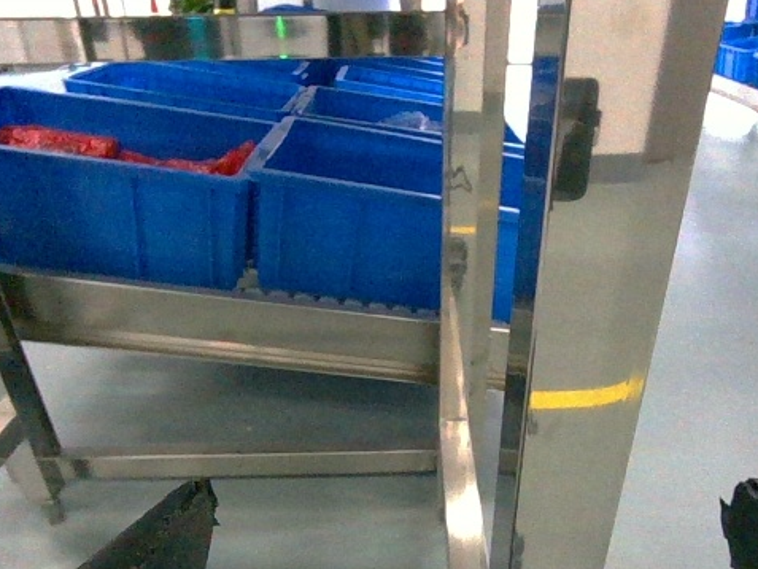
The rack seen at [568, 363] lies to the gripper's right.
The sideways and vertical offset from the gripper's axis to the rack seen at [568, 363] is 1.5 inches right and 1.1 inches down.
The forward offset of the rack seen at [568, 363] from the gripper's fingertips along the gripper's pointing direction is 3.6 inches.
